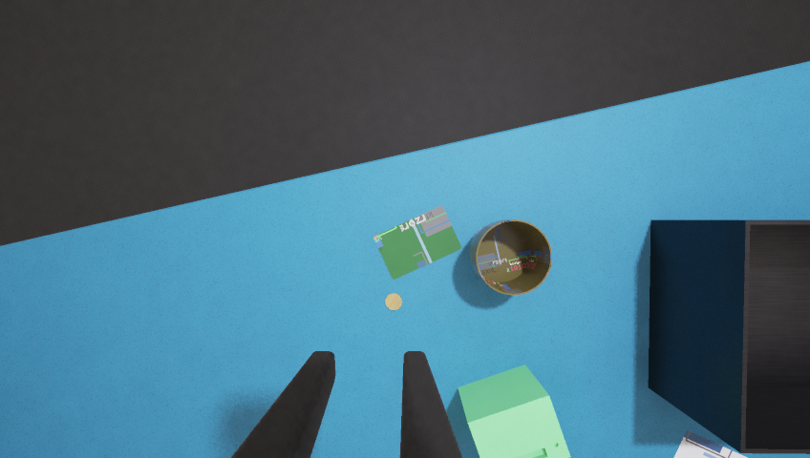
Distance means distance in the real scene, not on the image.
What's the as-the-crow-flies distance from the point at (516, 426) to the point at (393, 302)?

0.17 meters.

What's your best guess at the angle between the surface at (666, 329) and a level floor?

90°.

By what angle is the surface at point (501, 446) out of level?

0°.

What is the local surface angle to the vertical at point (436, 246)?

90°.

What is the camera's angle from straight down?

2°.

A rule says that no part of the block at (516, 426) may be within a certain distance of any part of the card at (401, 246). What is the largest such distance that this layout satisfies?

0.14 meters.

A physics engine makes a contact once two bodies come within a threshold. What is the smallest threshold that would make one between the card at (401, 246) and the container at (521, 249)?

0.01 meters.

